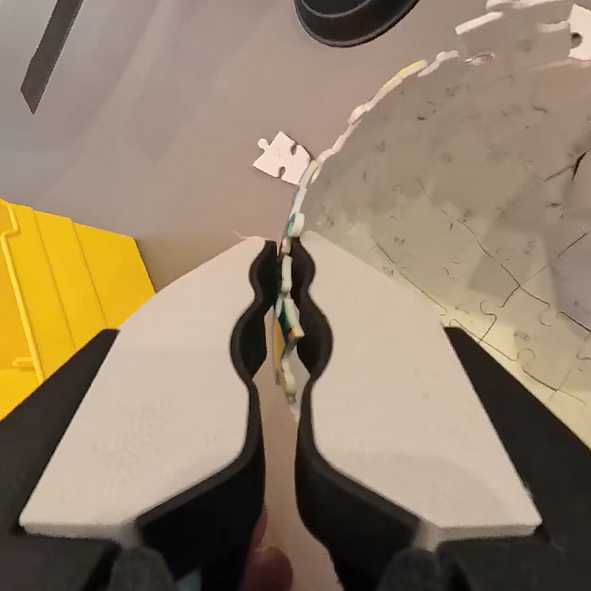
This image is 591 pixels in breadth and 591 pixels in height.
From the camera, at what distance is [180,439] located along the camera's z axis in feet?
0.242

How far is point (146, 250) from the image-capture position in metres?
0.372

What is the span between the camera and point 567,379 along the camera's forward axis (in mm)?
176

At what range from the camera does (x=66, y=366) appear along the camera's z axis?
0.281 ft

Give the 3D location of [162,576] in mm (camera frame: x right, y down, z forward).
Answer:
(-15, 31, 58)

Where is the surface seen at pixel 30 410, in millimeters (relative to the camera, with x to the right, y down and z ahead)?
(-40, 17, 77)

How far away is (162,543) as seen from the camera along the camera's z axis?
6.5 centimetres

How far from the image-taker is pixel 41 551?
6.1 cm

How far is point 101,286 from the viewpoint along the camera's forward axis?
0.324m

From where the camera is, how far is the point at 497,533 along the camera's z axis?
0.210 feet

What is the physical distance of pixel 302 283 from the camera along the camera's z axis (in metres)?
0.114
